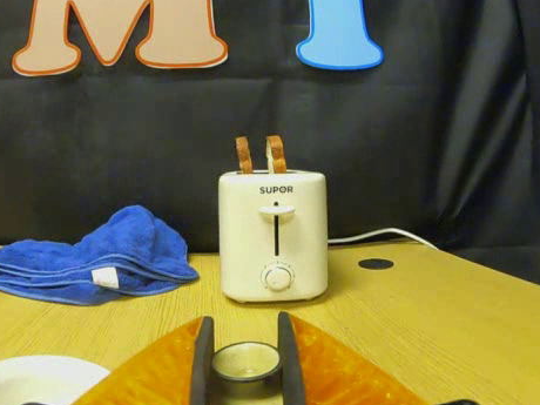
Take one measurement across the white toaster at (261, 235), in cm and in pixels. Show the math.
Real size ≈ 13.2 cm
Edge pixels: (220, 235), (326, 235)
Apparent size = 326 - 220 = 106 px
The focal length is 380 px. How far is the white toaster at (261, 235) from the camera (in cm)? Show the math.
Depth = focal length × real size / apparent size = 380 × 13.2 / 106 = 47.3 cm
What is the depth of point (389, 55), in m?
0.69
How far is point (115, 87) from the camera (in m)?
0.62
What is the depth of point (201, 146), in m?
0.66
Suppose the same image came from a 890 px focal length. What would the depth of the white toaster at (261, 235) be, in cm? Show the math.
Depth = focal length × real size / apparent size = 890 × 13.2 / 106 = 110.8 cm
